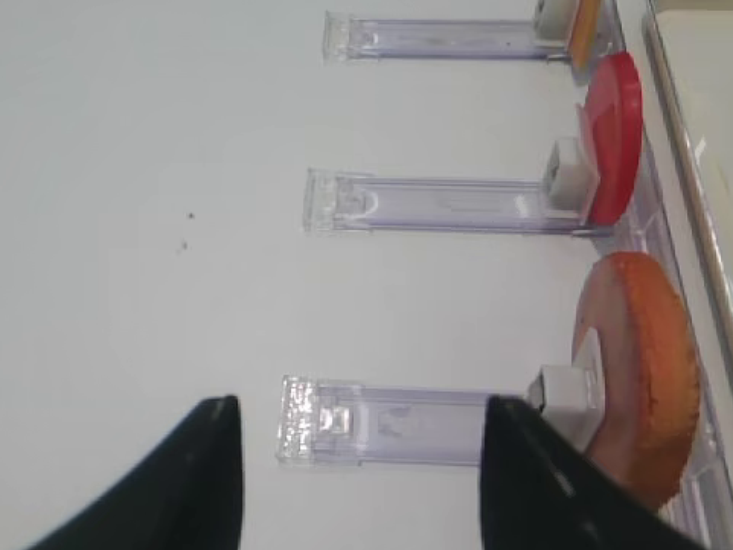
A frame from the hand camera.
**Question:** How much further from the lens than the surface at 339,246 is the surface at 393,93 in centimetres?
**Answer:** Roughly 6.6 cm

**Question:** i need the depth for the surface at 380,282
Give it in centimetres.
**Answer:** Roughly 38.6 cm

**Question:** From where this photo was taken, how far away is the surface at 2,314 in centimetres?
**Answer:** Roughly 38.8 cm

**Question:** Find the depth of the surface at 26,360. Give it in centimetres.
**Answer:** Roughly 37.2 cm

